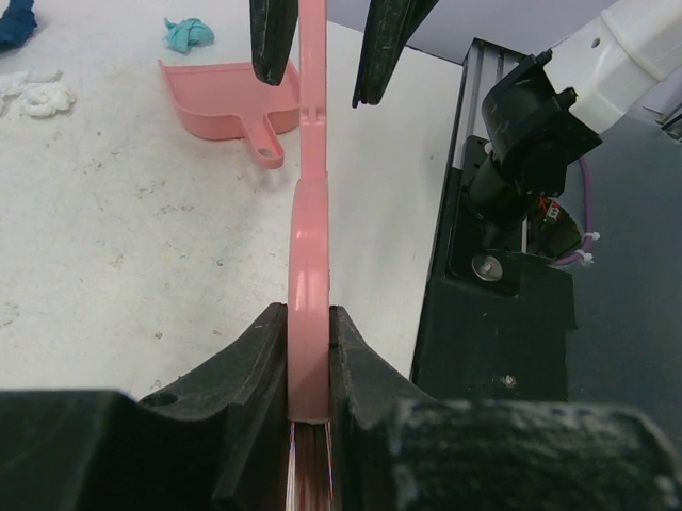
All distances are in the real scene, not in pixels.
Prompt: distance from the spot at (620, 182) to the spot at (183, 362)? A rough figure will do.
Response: 529mm.

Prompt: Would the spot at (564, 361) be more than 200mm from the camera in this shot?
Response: Yes.

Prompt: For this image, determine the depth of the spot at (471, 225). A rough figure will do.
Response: 461mm.

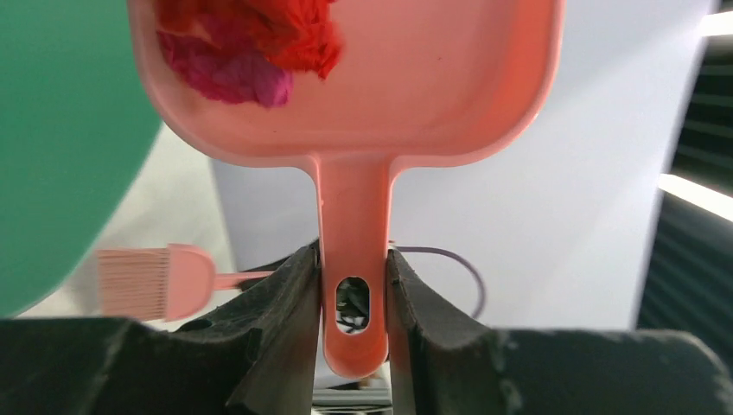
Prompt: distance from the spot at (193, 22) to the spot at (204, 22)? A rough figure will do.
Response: 4mm.

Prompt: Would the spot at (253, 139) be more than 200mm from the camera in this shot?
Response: No.

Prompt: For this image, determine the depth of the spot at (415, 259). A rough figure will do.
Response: 826mm.

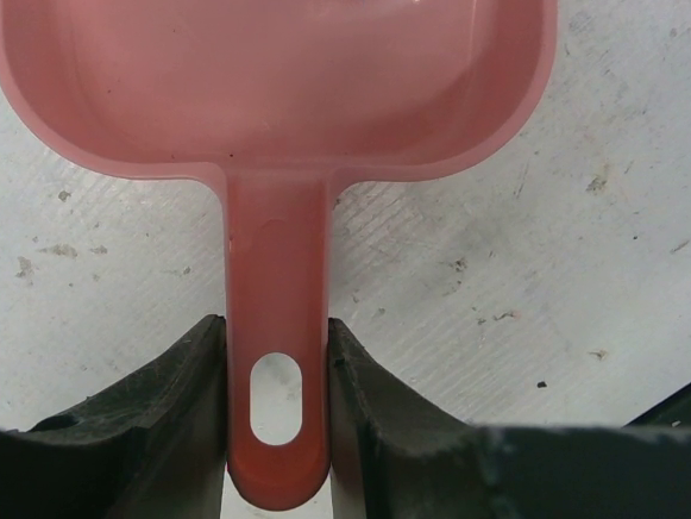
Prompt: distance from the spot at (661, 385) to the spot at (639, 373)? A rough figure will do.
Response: 12mm.

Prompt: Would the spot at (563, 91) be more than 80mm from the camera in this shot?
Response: Yes.

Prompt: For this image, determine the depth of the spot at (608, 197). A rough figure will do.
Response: 193mm.

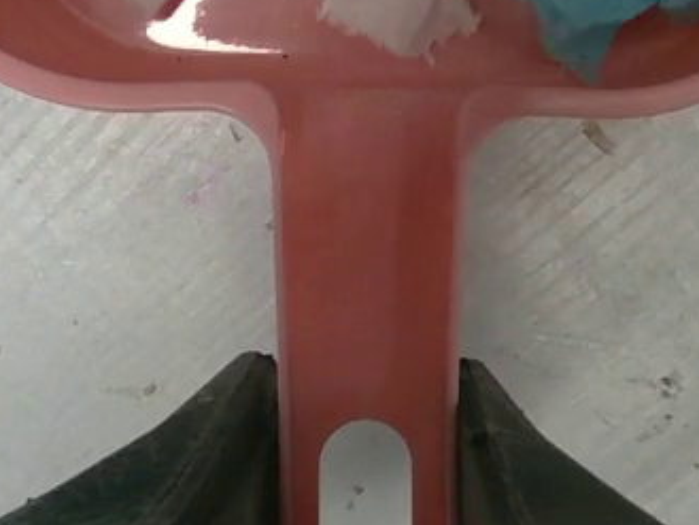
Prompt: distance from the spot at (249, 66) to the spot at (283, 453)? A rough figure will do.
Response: 55mm.

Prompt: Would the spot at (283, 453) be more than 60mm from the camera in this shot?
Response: Yes.

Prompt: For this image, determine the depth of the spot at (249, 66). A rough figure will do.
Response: 133mm.

